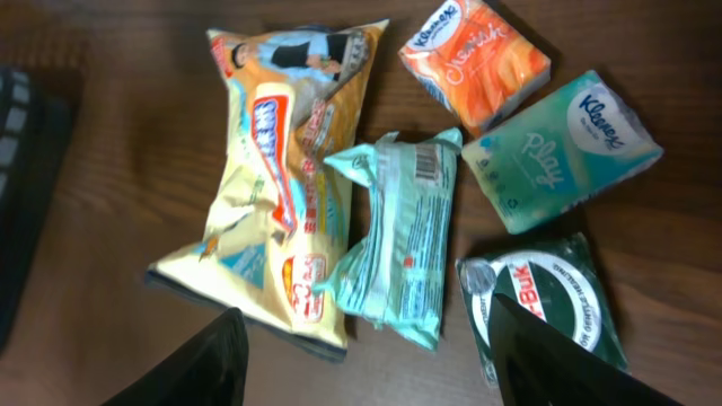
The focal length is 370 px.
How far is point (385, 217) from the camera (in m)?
0.193
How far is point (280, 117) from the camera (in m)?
0.206
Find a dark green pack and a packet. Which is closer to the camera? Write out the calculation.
Dark green pack: at (545, 271), depth: about 17.1 cm
Packet: at (295, 72), depth: about 20.9 cm
Depths: 17.1 < 20.9
Answer: dark green pack
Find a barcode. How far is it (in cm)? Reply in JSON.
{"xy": [426, 159], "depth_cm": 20.4}
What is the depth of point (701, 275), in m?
0.166
